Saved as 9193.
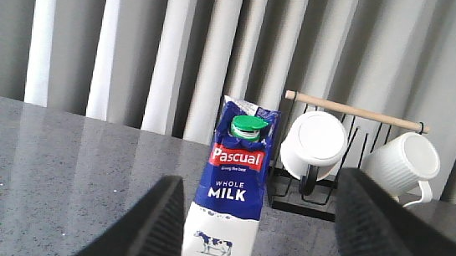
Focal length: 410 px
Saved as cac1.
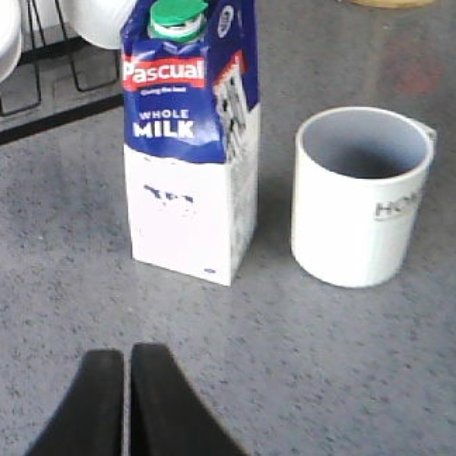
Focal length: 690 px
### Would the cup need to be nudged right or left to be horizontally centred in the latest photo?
Left.

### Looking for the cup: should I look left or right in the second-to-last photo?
Right.

